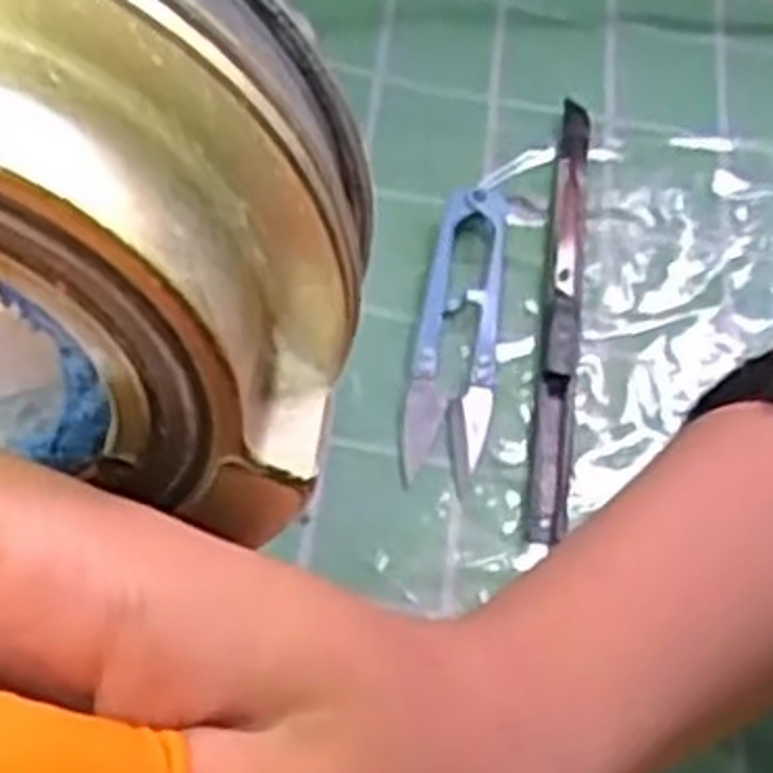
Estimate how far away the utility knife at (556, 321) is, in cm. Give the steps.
Edges: (573, 100), (542, 546)
Real size across the line of sight: about 13.4 cm
Apparent size = sqrt((573 - 542)^2 + (546 - 100)^2) = 447 px
Focal length: about 1330 px
Depth = focal length * real size / apparent size = 1330 * 13.4 / 447 = 39.9 cm
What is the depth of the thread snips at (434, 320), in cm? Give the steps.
Edges: (498, 191), (457, 486)
Real size across the line of sight: about 8.7 cm
Apparent size = sqrt((498 - 457)^2 + (486 - 191)^2) = 298 px
Depth = focal length * real size / apparent size = 1330 * 8.7 / 298 = 38.8 cm
